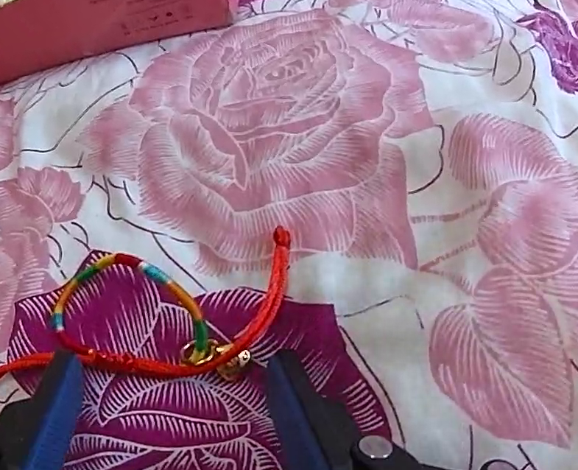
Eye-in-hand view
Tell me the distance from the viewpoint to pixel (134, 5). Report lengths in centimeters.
That's 17.8 cm.
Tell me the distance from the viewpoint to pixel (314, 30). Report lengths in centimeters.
That's 18.1 cm.
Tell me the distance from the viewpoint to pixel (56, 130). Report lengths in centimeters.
That's 17.0 cm.
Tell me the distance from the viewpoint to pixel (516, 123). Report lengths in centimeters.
That's 13.4 cm.
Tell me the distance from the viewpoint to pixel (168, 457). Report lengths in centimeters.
That's 9.8 cm.
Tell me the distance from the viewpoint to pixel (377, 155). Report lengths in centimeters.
That's 13.8 cm.
